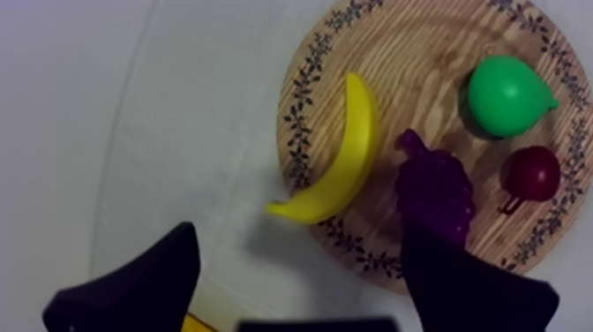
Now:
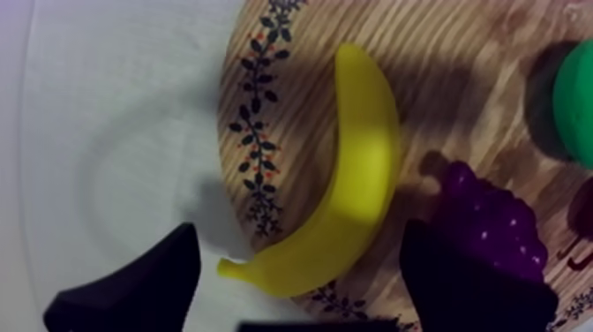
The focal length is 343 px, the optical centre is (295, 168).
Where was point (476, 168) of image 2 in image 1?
[429, 145]
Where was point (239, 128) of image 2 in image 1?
[289, 119]
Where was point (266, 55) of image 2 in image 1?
[307, 78]
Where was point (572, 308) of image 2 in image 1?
[518, 254]
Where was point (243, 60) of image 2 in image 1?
[294, 80]
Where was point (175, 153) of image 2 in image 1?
[245, 137]
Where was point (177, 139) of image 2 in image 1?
[248, 128]
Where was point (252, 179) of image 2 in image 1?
[295, 150]
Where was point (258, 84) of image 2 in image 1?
[302, 94]
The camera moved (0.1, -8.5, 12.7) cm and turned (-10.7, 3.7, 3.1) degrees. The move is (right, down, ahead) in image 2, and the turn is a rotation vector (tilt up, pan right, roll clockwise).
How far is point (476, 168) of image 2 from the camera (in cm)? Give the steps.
Same point in image 1: (429, 145)
Lens distortion: too large to triangulate
Estimated depth ≈ 17.6 cm
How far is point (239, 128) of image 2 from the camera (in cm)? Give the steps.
Same point in image 1: (289, 119)
Lens distortion: small
Without the rotation = (289, 119) rotated by (10.7, -3.7, -3.1) degrees = (261, 52)
Parallax in y = 52 - 128 = -76 px
Pixels from centre = 52 - 168 = -116 px
Depth = (focal length * move down - pixels from centre * move ahead) / parallax = (343 * (-8.5) - (-116) * 12.7) / (-76) = (-2915.5 - (-1473.2)) / (-76) = -1442.3 / (-76) = 19.0 cm
